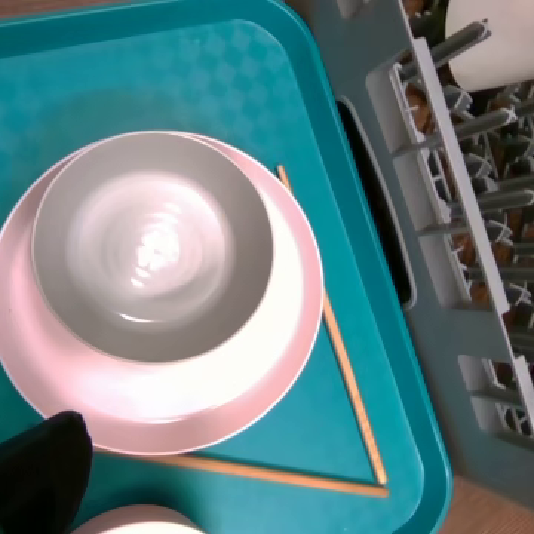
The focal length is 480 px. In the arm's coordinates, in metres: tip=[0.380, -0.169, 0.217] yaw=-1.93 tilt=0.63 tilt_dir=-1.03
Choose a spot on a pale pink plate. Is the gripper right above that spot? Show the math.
Pale pink plate: at (160, 410)
Going straight down, the gripper lands at: (178, 333)
Error right in the image ≈ -0.006 m
Error up in the image ≈ -0.048 m
Image right, in the arm's axes = (cos(yaw), sin(yaw)) = (cos(-1.93), sin(-1.93)) = (-0.352, -0.936)
Image up, in the arm's axes = (-sin(yaw), cos(yaw)) = (0.936, -0.352)
Move = error right * image right + error up * image up = -0.006 * (-0.352, -0.936) + (-0.048) * (0.936, -0.352) = (-0.043, 0.023) m
Target = tip + move = (0.380, -0.169) + (-0.043, 0.023) = (0.337, -0.146) m
Distance to move = sqrt((-0.043)^2 + 0.023^2) = 0.049 m
Lined up (within 0.02 m)? 0.049 >= 0.02, so no
